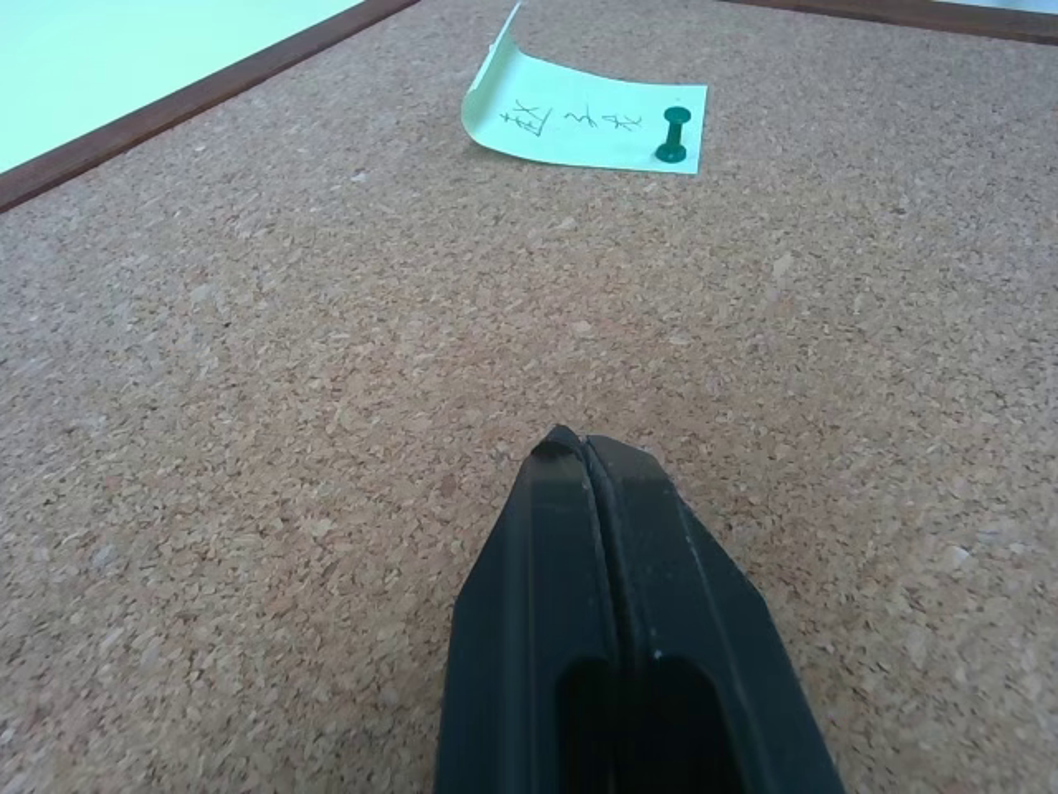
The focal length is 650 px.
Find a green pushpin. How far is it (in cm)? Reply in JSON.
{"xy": [673, 138], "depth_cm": 16.7}
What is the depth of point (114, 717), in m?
0.087
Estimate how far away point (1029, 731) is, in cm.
7.9
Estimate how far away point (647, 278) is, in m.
0.139
